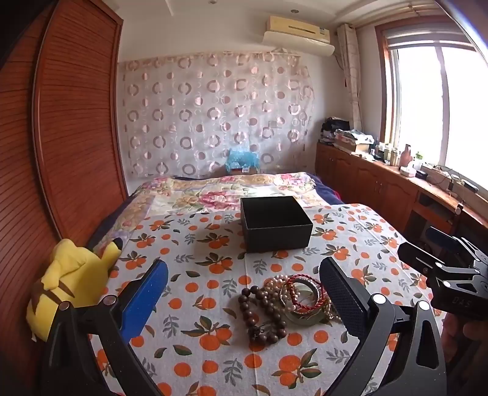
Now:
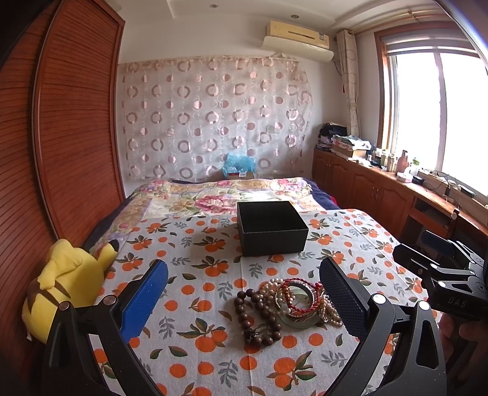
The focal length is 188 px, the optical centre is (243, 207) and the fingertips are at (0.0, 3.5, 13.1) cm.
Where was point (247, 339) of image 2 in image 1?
[251, 337]
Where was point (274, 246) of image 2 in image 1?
[278, 242]
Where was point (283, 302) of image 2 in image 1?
[288, 299]
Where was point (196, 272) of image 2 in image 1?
[200, 269]
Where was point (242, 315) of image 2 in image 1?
[247, 313]
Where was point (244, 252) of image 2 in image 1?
[248, 248]
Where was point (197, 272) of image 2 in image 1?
[201, 269]
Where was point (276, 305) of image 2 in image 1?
[281, 302]
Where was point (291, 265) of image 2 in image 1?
[295, 261]
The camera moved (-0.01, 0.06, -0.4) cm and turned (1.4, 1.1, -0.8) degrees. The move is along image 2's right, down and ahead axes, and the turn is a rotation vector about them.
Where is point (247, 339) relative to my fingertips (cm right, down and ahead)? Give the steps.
Match in image 1: (251, 337)
Lens distortion: too large to triangulate
Depth ~ 19.6 cm
Right of the camera ~ 0.4 cm
Down from the camera ~ 16.9 cm
From the fingertips = (right, down, depth) - fingertips = (0.4, 16.9, 19.6) - (0.0, 3.5, 13.1) = (0.4, 13.4, 6.5) cm
Between the fingers? no
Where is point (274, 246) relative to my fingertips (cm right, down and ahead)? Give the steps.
Match in image 1: (278, 242)
Lens distortion: small
Without the rotation = (278, 242) rotated by (-1.4, -1.1, 0.8) degrees = (274, 247)
Shift in y = 247 - 246 = 1 px, too small to triangulate
Depth ~ 34.9 cm
Right of the camera ~ 5.8 cm
Down from the camera ~ 7.5 cm
From the fingertips = (right, down, depth) - fingertips = (5.8, 7.5, 34.9) - (0.0, 3.5, 13.1) = (5.8, 4.0, 21.8) cm
Between the fingers? no
